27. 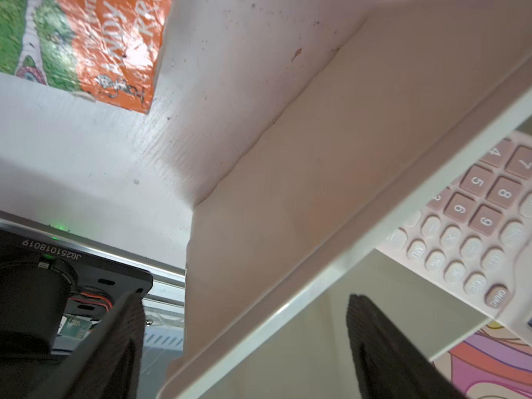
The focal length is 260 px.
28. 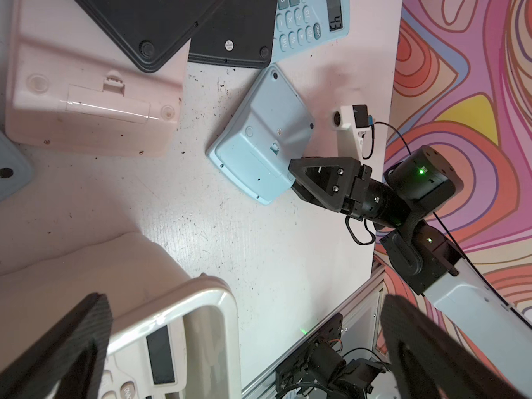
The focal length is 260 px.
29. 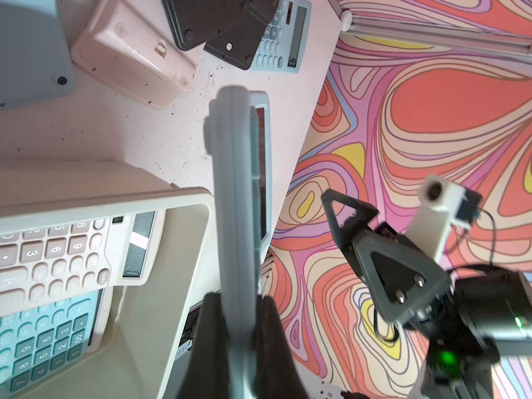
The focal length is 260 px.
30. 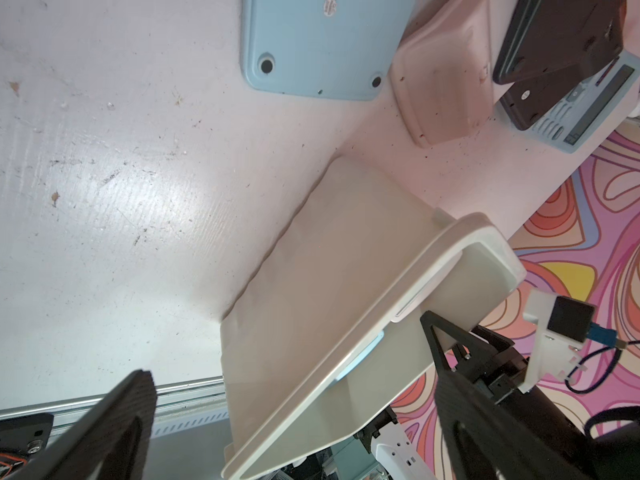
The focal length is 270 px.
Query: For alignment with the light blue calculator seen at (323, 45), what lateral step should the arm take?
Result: Right 0.009 meters
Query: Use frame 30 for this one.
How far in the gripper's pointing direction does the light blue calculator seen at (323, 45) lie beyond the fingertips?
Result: 0.150 meters
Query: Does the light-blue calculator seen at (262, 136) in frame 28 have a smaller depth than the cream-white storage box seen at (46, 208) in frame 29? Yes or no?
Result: No
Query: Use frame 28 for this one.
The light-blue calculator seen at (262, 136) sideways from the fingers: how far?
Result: Right 0.004 meters
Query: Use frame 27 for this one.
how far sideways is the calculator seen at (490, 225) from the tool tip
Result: Right 0.175 meters
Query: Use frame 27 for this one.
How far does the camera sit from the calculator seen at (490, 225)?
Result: 0.197 meters
